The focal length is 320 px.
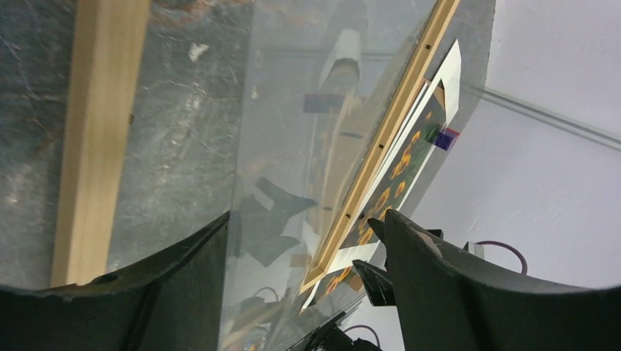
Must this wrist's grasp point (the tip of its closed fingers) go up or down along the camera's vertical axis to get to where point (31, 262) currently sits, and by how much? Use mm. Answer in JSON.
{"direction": "down", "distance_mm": 19}

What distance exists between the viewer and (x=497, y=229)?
911 millimetres

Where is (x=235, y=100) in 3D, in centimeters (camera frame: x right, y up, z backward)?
(-4.6, 4.4, -18.2)

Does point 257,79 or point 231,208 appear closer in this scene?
point 257,79

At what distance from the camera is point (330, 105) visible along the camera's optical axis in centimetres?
26.8

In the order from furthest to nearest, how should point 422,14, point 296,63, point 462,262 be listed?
1. point 422,14
2. point 296,63
3. point 462,262

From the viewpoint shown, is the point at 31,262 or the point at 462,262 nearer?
the point at 462,262

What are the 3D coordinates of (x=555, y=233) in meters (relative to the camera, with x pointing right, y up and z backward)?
(0.654, -0.156, -0.854)

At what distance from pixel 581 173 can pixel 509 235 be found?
0.25 meters

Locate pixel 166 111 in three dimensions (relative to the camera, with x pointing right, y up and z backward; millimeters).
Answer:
(-71, 31, -151)

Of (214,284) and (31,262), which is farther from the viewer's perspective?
(31,262)

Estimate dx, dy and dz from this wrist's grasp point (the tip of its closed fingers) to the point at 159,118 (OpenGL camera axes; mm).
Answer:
(-72, 46, -1)

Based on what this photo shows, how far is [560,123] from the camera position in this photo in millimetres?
860

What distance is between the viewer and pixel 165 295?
71 millimetres

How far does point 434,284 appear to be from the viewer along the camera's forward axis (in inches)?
3.24

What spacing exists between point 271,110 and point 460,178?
2.935 ft

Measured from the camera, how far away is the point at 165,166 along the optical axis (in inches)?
6.53

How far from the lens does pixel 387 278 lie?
45.4cm

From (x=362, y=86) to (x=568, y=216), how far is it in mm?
866

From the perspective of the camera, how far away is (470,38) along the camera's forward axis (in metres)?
0.50

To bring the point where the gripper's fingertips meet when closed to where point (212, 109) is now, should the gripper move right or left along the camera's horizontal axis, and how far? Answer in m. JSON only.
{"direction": "left", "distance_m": 0.054}

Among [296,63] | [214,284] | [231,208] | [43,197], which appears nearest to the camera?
[214,284]

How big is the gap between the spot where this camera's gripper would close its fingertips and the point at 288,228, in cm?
18.0

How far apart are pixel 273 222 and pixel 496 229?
0.85m

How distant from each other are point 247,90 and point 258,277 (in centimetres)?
20.9

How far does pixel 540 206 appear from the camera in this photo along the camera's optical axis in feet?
2.87

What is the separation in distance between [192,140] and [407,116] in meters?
0.34
